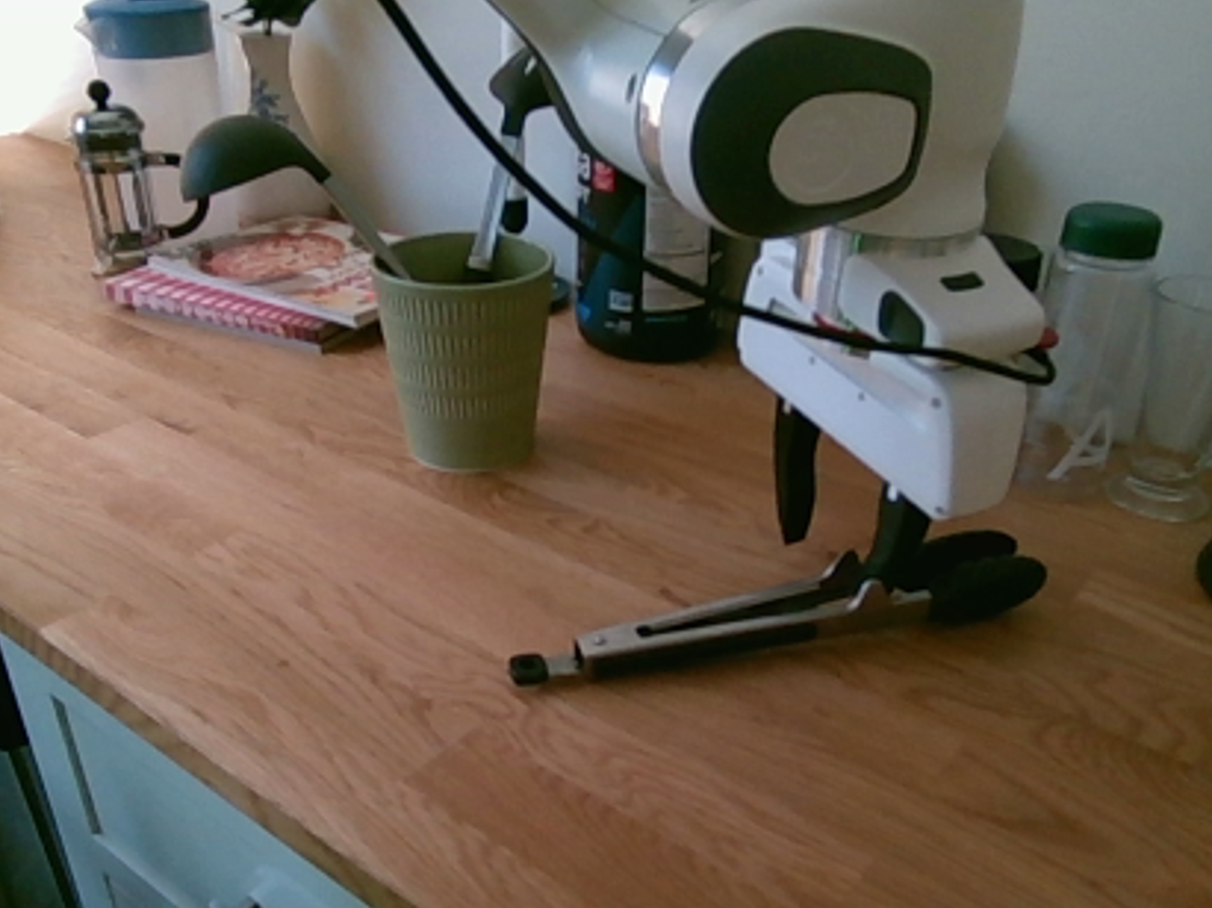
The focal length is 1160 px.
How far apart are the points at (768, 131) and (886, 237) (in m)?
0.105
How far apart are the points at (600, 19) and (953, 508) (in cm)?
27.9
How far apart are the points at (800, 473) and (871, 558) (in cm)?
8.3
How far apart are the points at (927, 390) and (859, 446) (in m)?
0.076
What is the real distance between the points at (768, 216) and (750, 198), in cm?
1.2
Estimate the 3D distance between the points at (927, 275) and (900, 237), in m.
0.021
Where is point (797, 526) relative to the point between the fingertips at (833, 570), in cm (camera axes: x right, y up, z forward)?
-1.6, 2.6, 2.5
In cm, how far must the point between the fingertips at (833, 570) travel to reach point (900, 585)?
5.5
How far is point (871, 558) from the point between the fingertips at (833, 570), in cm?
6.0
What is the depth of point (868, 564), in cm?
62.8
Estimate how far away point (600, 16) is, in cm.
52.6
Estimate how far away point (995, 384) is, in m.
0.527
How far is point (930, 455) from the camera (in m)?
0.549
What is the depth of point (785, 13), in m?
0.457
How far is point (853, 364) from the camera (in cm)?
59.5
